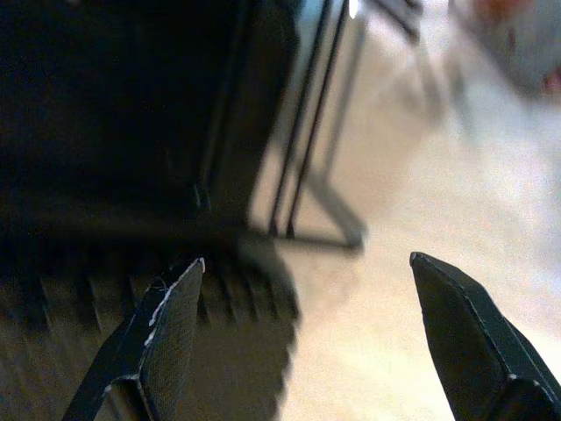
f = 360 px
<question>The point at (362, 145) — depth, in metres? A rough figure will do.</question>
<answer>The camera is 0.65m from the point at (362, 145).</answer>
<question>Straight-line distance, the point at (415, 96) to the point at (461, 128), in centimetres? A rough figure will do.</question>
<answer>It comes to 10cm.</answer>
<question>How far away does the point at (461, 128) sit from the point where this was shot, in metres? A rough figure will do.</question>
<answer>0.55m.</answer>
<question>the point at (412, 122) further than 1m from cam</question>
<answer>No.</answer>
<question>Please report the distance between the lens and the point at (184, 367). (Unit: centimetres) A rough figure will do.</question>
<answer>Estimated at 9cm.</answer>
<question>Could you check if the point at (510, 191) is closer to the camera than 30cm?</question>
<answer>No.</answer>
